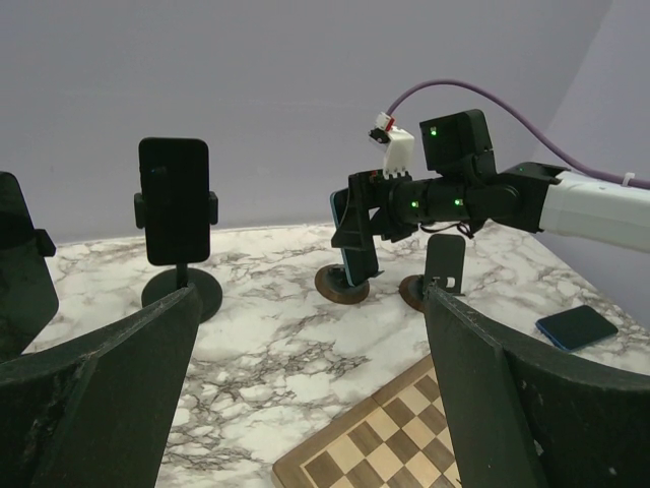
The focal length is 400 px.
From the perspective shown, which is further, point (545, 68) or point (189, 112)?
point (545, 68)

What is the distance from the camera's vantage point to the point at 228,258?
26.66 inches

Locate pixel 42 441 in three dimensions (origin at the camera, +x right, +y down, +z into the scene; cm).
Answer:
(-5.0, 3.4, 6.9)

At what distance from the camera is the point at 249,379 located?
0.501 m

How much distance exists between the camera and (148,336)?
0.108 metres

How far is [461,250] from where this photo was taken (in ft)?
2.084

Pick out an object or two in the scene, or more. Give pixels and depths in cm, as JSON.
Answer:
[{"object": "blue phone", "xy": [577, 327], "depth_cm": 68.3}]

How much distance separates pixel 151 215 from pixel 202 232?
0.058 metres

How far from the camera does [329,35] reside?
60.9 centimetres

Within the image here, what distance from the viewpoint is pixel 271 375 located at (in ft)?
1.677

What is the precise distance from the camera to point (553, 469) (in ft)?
0.225

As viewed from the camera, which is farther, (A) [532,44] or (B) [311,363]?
(A) [532,44]

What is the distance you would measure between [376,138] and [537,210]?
22.8 cm

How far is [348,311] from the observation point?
2.066ft

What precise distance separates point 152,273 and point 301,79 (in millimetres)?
386

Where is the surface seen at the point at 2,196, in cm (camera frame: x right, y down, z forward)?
(-23.9, -3.8, 28.9)

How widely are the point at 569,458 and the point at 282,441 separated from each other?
43.4 cm

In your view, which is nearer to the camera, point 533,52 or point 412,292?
point 412,292
